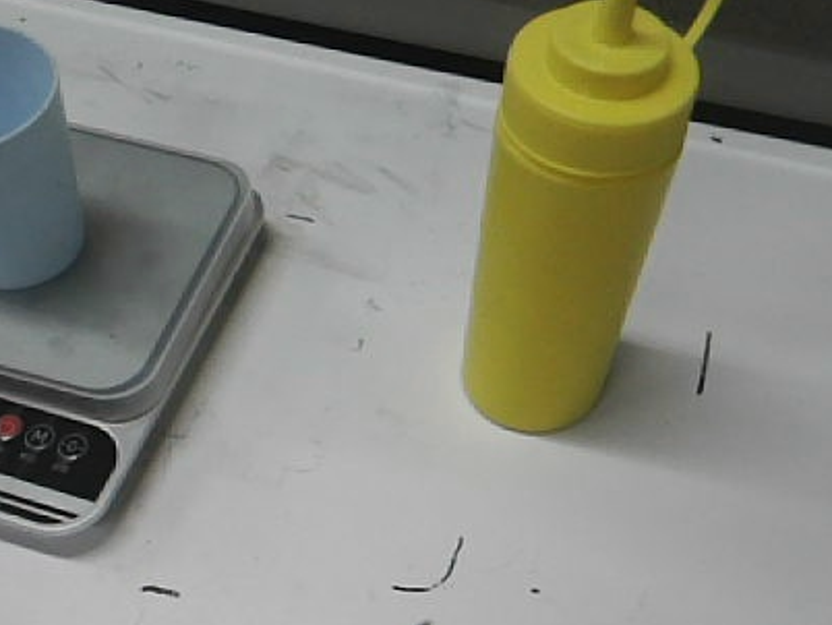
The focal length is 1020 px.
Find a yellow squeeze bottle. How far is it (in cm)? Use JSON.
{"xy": [601, 85], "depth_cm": 30.9}
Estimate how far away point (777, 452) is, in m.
0.445
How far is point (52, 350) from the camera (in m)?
0.418
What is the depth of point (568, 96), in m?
0.313
